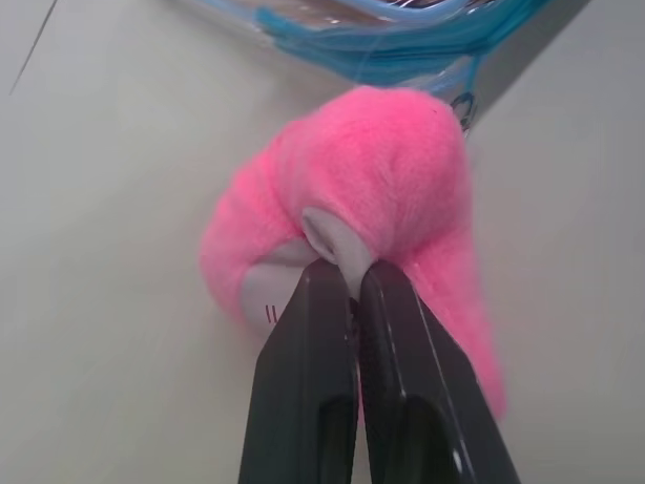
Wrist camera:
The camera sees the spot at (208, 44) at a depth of 18.4 centimeters.
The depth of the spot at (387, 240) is 8.8 centimeters.
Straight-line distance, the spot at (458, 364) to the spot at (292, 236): 4.7 centimeters.
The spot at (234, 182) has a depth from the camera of 11.3 centimeters.
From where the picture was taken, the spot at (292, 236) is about 9.5 centimeters away.
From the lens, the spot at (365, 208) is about 8.4 centimeters away.
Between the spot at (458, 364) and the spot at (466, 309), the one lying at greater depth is the spot at (466, 309).
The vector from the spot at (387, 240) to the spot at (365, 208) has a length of 0.9 centimeters.
